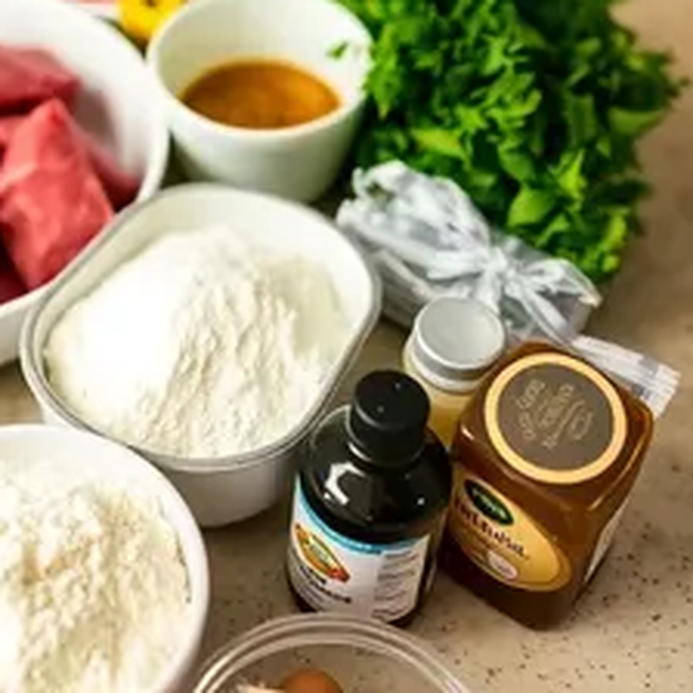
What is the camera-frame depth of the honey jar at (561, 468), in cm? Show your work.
Opposite edges: (583, 359), (484, 600)
True size across the view ≈ 11.9 cm
Size in pixels = √((583 − 484)² + (600 − 359)²) = 261 px
Focal length ≈ 1470 px
Distance = focal length × true size / size in pixels = 1470 × 11.9 / 261 = 67.0 cm
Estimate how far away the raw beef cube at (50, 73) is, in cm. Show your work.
Opposite edges: (32, 48), (71, 104)
True size across the view ≈ 4.3 cm
Size in pixels = √((71 − 32)² + (104 − 48)²) = 68 px
Distance = focal length × true size / size in pixels = 1470 × 4.3 / 68 = 93.0 cm
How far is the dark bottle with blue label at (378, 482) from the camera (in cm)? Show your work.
Opposite edges: (394, 369), (345, 615)
True size across the view ≈ 11.0 cm
Size in pixels = √((394 − 345)² + (615 − 369)²) = 251 px
Distance = focal length × true size / size in pixels = 1470 × 11.0 / 251 = 64.4 cm
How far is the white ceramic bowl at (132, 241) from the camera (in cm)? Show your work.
Opposite edges: (295, 204), (124, 446)
True size across the view ≈ 15.7 cm
Size in pixels = √((295 − 124)² + (446 − 204)²) = 296 px
Distance = focal length × true size / size in pixels = 1470 × 15.7 / 296 = 78.0 cm
